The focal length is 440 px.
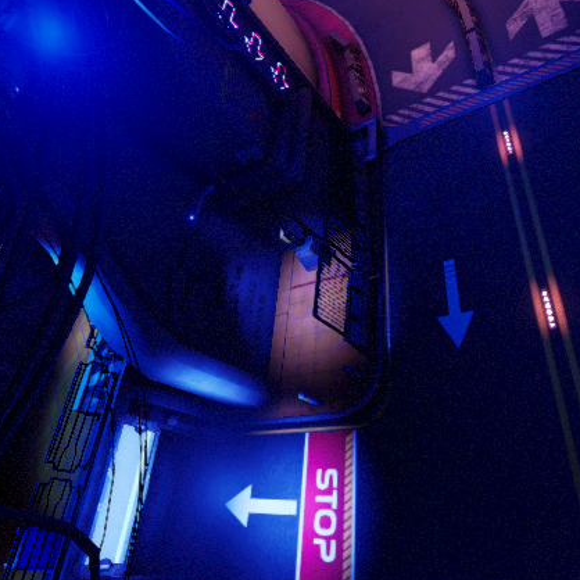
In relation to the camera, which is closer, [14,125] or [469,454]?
[14,125]

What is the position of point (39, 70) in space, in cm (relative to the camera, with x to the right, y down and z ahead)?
(-424, -377, 742)

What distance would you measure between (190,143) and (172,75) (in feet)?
8.57

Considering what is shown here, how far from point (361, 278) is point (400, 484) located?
245 inches

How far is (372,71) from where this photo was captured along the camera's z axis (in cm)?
2079

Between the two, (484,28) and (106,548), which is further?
(484,28)

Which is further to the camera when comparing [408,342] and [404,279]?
[404,279]

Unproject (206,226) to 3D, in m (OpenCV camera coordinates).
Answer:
(-2.91, -2.30, 15.66)

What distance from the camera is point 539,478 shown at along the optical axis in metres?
10.5

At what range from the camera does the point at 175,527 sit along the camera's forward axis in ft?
51.1

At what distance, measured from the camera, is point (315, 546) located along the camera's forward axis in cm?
1334

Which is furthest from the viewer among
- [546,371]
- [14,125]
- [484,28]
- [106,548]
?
[484,28]

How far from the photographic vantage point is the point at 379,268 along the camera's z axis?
15.5 metres

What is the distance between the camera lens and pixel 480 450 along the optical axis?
11518mm

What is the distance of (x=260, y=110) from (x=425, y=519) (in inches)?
508

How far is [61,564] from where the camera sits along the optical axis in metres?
12.1

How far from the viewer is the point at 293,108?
15.6m

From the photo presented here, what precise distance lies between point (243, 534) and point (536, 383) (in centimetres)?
997

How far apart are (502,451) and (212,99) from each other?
482 inches

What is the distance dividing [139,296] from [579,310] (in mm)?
11896

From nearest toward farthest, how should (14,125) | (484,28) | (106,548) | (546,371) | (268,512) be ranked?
(14,125) < (546,371) < (106,548) < (268,512) < (484,28)

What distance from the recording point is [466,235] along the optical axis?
46.1 feet

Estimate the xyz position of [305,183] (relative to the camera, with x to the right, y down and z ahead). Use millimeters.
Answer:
(584, -3738, 15035)
